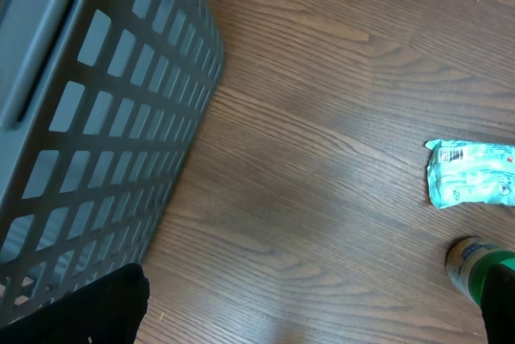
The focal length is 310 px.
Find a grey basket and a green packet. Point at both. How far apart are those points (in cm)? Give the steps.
Grey basket: at (90, 153), depth ≈ 18.1 cm
Green packet: at (480, 172), depth ≈ 33.9 cm
Offset in the image plane ≈ 32.2 cm
Depth offset = 33.9 - 18.1 = 15.8 cm
Straight-line distance = √(offset in the image plane² + depth offset²) = √(32.2² + 15.8²) = 35.9 cm
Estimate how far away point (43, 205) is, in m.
0.161
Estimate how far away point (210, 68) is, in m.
0.318
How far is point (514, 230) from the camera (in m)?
0.366
